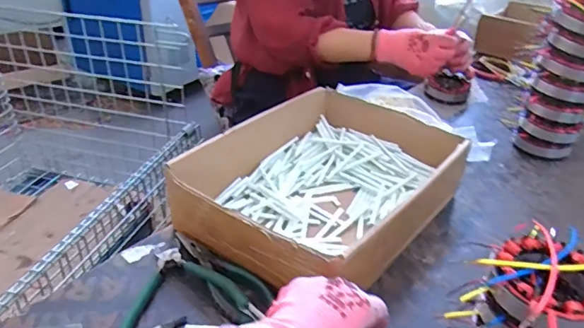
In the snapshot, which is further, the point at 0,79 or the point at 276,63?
the point at 0,79

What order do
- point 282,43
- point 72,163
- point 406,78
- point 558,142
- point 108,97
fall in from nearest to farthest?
point 558,142 < point 282,43 < point 406,78 < point 108,97 < point 72,163

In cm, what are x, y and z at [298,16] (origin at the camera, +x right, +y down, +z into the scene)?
(1.1, -27.1, 90.1)

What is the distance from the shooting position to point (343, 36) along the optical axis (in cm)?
92.5

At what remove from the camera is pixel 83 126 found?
1.426 metres

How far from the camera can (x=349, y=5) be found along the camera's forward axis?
3.283ft

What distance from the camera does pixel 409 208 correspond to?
1.674ft

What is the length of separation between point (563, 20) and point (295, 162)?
42.5cm

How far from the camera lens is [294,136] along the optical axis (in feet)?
2.324

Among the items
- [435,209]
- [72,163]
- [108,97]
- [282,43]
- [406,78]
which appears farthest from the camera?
[72,163]

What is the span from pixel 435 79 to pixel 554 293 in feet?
2.135

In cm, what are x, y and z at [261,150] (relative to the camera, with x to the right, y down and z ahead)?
(-4.2, -1.8, 66.2)

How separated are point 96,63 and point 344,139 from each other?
2.563ft

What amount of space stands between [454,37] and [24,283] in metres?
0.815

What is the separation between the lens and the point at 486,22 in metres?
1.123

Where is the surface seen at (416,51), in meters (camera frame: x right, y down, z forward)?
(0.217, -0.196, 0.859)

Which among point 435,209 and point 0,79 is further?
point 0,79

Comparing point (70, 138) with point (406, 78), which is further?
point (70, 138)

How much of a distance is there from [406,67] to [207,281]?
1.878ft

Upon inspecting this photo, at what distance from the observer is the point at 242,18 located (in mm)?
1017

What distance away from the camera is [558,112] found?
2.363 ft

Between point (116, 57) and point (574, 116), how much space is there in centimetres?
100.0

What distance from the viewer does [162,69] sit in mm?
1204
